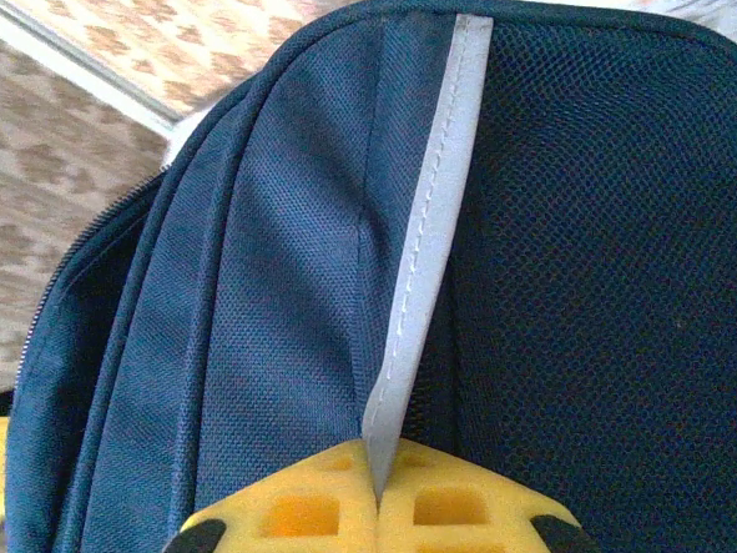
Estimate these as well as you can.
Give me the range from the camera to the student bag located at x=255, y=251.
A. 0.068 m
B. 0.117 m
B
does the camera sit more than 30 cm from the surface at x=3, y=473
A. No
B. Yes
A
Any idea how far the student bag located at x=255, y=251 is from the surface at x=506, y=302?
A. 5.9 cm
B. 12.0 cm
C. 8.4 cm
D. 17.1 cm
A
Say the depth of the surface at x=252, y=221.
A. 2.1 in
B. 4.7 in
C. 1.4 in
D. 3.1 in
B
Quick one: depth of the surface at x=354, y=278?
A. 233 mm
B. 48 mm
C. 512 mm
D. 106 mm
D
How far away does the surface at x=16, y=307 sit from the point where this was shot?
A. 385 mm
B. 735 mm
B
